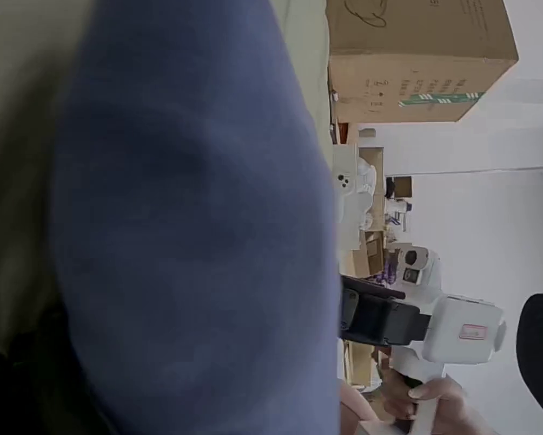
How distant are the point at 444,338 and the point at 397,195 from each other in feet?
10.31

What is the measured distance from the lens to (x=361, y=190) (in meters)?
0.78

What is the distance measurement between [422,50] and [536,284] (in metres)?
3.63

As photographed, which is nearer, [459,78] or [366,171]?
[459,78]

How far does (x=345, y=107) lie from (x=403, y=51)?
0.35m

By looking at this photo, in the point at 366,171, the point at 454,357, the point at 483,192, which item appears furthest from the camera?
the point at 483,192

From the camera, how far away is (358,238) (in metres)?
0.78

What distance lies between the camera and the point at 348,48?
2.000 ft

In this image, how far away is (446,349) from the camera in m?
0.24

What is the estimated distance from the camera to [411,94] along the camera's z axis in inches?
30.71

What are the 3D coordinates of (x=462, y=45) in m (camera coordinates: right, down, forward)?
(0.432, -0.392, 0.533)

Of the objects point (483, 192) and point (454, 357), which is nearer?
point (454, 357)

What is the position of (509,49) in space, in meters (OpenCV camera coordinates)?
(0.555, -0.388, 0.496)

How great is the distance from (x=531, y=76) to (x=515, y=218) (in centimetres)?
180.5

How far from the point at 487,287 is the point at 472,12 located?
3.32 m

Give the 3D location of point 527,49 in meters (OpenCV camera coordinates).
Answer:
(1.555, -1.004, 1.222)

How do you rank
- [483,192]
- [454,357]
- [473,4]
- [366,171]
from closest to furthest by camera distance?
[454,357] → [473,4] → [366,171] → [483,192]

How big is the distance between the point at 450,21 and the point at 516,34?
3.983 ft

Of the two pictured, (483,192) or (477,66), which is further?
(483,192)

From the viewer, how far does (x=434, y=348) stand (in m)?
0.24

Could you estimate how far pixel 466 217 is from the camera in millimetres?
2919

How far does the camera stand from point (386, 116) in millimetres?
989

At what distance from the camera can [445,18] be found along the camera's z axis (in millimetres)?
542
